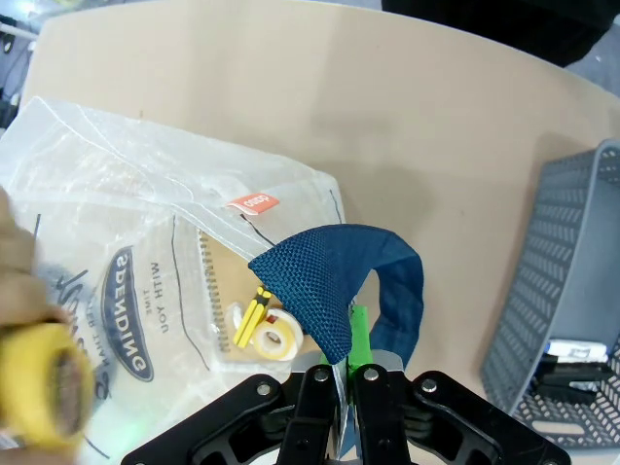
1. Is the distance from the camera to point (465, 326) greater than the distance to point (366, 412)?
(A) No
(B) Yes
(B) Yes
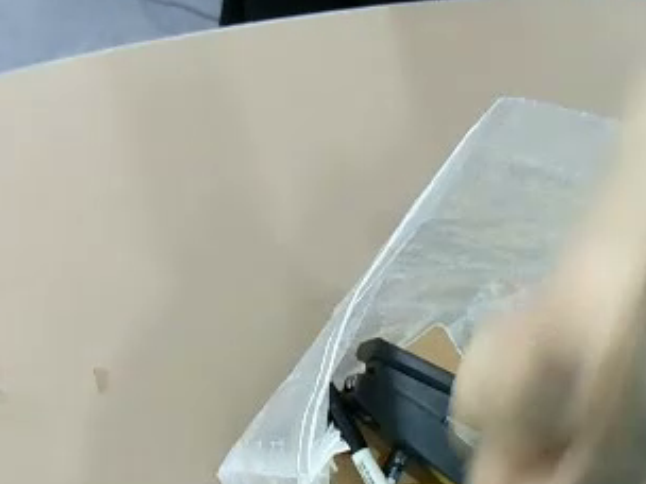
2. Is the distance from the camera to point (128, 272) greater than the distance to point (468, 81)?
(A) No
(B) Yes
(A) No
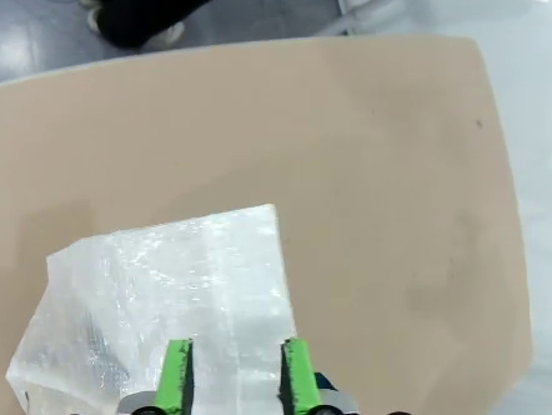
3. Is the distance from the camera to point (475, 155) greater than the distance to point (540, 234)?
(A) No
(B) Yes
(A) No
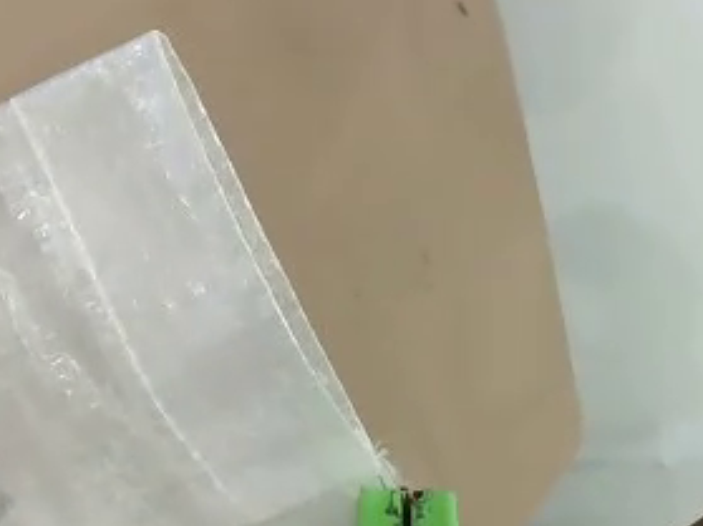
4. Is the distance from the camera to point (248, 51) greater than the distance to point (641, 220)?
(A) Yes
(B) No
(B) No
